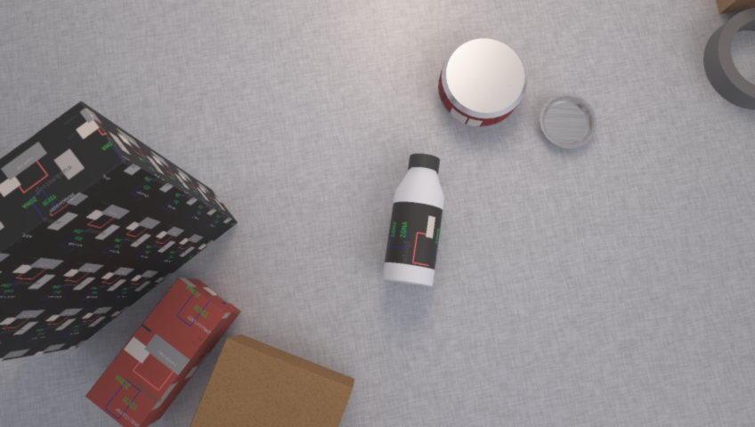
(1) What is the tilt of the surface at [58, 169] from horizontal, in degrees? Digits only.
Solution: 0
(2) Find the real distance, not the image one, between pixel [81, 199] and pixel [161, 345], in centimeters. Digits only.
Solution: 20.4
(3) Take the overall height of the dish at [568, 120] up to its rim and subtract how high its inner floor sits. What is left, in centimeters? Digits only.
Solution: 0.7
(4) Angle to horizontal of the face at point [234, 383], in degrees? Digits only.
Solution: 0
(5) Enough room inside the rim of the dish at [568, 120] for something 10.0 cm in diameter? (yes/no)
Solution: no
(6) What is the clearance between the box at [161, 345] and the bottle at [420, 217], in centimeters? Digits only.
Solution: 13.9
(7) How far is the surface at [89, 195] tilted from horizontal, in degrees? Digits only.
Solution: 90
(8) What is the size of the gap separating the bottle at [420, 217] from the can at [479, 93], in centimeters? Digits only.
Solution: 5.2
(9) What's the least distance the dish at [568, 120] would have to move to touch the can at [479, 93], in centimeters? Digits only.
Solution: 2.5
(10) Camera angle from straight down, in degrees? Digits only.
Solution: 9
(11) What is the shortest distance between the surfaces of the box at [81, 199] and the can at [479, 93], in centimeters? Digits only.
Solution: 23.9
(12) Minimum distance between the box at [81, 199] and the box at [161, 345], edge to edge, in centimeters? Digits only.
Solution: 2.1
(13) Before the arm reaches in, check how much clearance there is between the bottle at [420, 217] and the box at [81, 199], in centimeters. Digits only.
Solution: 14.9
